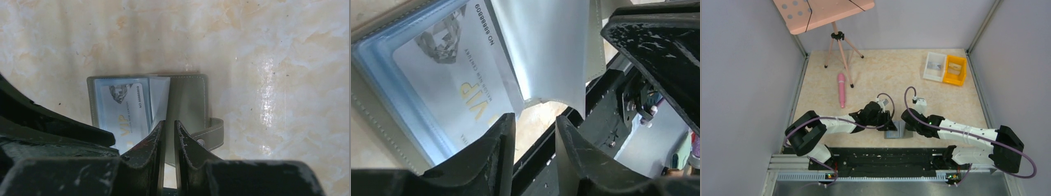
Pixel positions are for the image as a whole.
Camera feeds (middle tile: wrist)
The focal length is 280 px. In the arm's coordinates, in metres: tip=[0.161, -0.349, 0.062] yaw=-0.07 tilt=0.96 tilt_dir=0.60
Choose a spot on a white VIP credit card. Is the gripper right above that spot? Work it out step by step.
White VIP credit card: pixel (448, 79)
Going straight down, the gripper lands at: (488, 104)
Error right in the picture ≈ -0.026 m
Error up in the picture ≈ 0.022 m
Picture right, in the arm's axes = (cos(yaw), sin(yaw)) = (cos(-0.07), sin(-0.07)) = (0.998, -0.070)
Picture up, in the arm's axes = (-sin(yaw), cos(yaw)) = (0.070, 0.998)
Move = error right × picture right + error up × picture up = -0.026 × (0.998, -0.070) + 0.022 × (0.070, 0.998) = (-0.024, 0.024) m
New position = tip + move = (0.161, -0.349) + (-0.024, 0.024) = (0.137, -0.325) m
Length of the move = √((-0.024)² + 0.024²) = 0.034 m
Lined up (within 0.02 m)? 0.034 ≥ 0.02, so no
